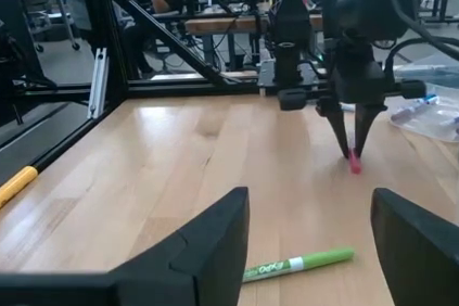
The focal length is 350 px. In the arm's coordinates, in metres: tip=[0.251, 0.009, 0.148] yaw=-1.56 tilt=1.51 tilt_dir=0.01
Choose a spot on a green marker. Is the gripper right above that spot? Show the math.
Green marker: at (298, 266)
Going straight down, the gripper lands: below the picture
Offset right in the picture ≈ 0.005 m
Offset up in the picture ≈ 0.143 m
Picture right, in the arm's axes = (cos(yaw), sin(yaw)) = (cos(-1.56), sin(-1.56)) = (0.011, -1.000)
Picture up, in the arm's axes = (-sin(yaw), cos(yaw)) = (1.000, 0.011)
Move = offset right × picture right + offset up × picture up = 0.005 × (0.011, -1.000) + 0.143 × (1.000, 0.011) = (0.143, -0.003) m
New position = tip + move = (0.251, 0.009) + (0.143, -0.003) = (0.394, 0.006) m
Length of the move = √(0.143² + (-0.003)²) = 0.143 m
Lined up (within 0.02 m)? 0.143 ≥ 0.02, so no
